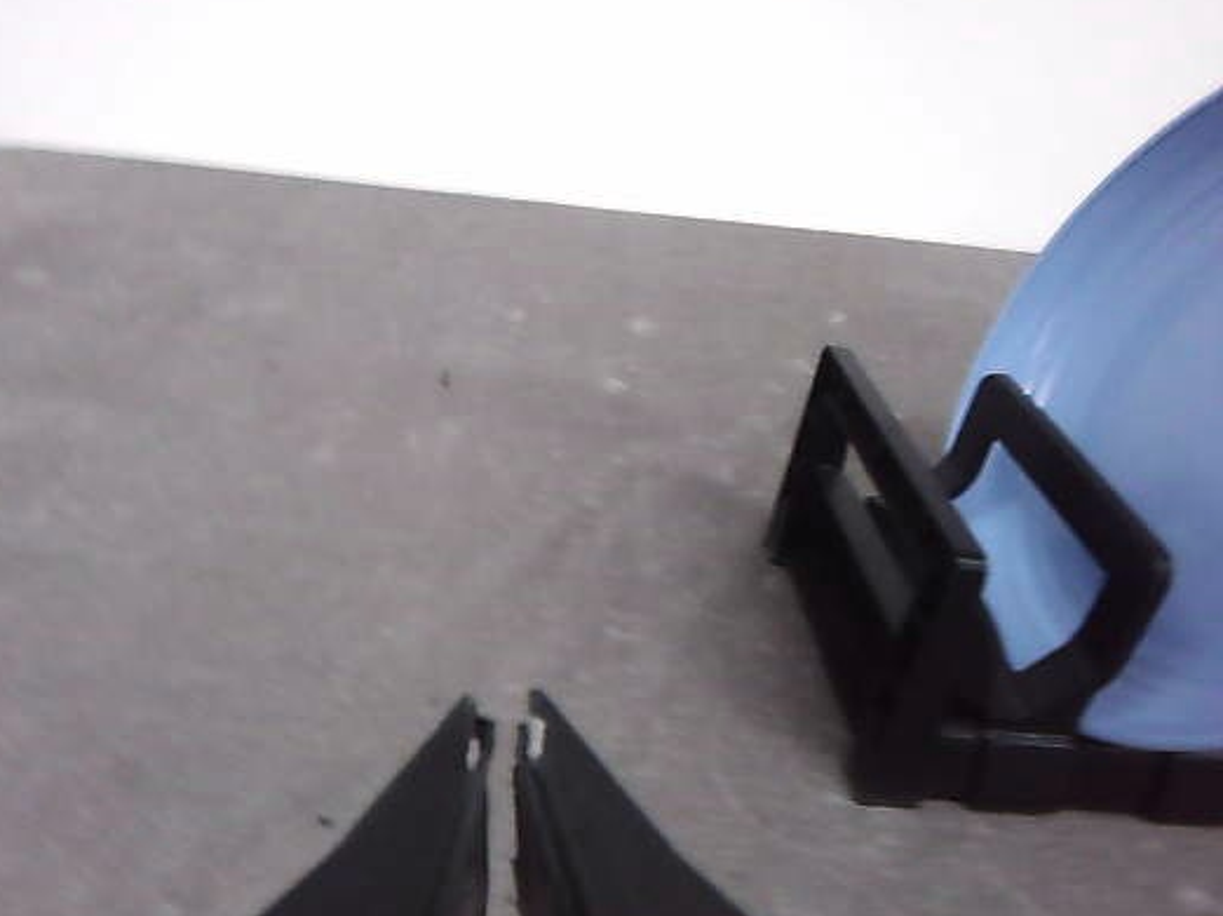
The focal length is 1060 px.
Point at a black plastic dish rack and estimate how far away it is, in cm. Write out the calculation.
Position in the image: (886, 564)
Edges: (987, 808), (1013, 382)
Span in pixels = sqrt((1013 - 987)^2 + (808 - 382)^2) = 427 px
Real span ≈ 12.7 cm
Depth = focal length * real span / span in pixels = 1060 * 12.7 / 427 = 31.5 cm
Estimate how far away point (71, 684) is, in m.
0.289
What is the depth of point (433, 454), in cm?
41.4
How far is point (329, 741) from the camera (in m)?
0.281
